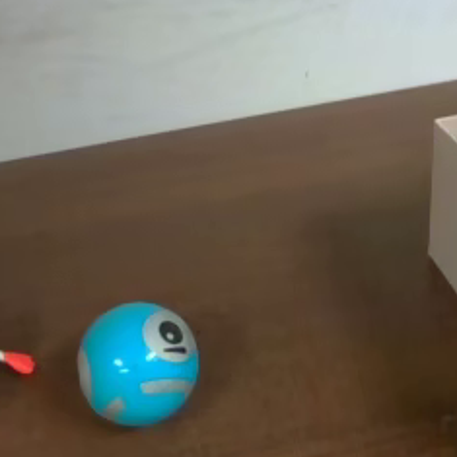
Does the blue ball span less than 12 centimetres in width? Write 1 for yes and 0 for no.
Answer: 1
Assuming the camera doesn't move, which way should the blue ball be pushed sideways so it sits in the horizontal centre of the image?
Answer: right
